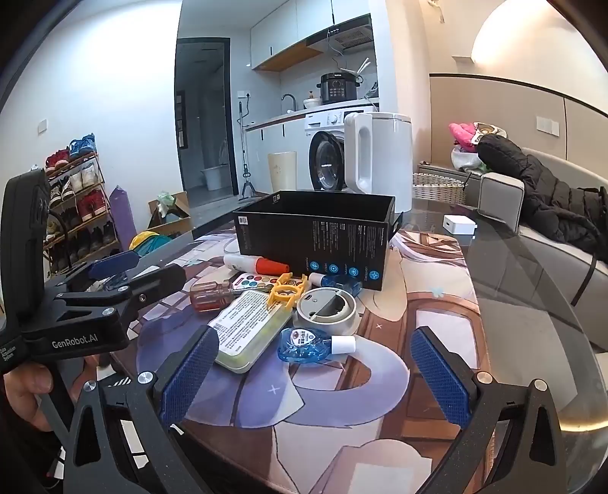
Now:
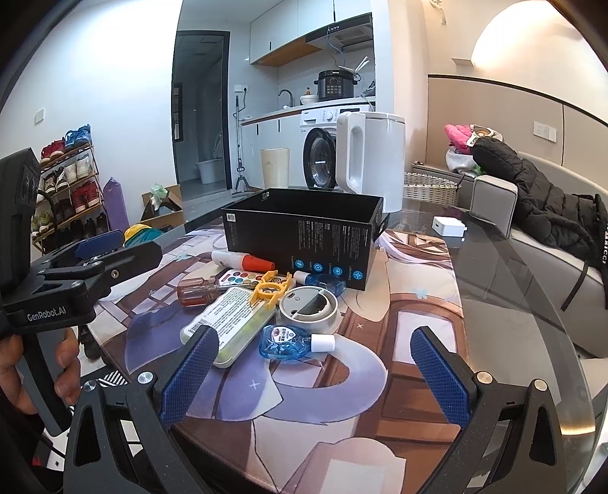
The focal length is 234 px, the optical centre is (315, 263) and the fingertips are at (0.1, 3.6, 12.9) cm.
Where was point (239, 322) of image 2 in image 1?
[256, 326]
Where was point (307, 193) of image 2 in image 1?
[319, 195]
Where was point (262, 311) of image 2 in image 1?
[279, 314]
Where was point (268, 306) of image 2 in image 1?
[285, 309]
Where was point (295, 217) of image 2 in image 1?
[309, 218]
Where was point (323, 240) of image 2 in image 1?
[338, 241]
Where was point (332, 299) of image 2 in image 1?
[350, 299]
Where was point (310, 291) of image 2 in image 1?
[327, 292]
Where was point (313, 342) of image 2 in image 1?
[333, 344]
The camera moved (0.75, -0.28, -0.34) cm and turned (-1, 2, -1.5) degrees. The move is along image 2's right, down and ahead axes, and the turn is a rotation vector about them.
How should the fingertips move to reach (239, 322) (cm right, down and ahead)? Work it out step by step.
Same point in image 1: (256, 326)
Lens distortion: small
Without the rotation = (256, 326) rotated by (1, -2, 1.5) degrees = (246, 321)
Disparity in x = 246 - 239 = 7 px, too small to triangulate
Depth by eye ~ 17.4 cm
Right of the camera ~ -6.0 cm
Down from the camera ~ 4.6 cm
From the fingertips = (right, down, depth) - fingertips = (-6.0, 4.6, 17.4) - (0.1, 3.6, 12.9) = (-6.1, 1.0, 4.5) cm
Between the fingers? no
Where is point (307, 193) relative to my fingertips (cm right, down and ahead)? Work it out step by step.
Same point in image 1: (319, 195)
Lens distortion: small
Without the rotation = (319, 195) rotated by (1, -2, 1.5) degrees = (313, 191)
Disparity in x = 313 - 307 = 6 px, too small to triangulate
Depth by eye ~ 33.2 cm
Right of the camera ~ -1.2 cm
Down from the camera ~ -10.2 cm
From the fingertips = (right, down, depth) - fingertips = (-1.2, -10.2, 33.2) - (0.1, 3.6, 12.9) = (-1.3, -13.8, 20.3) cm
Between the fingers? no
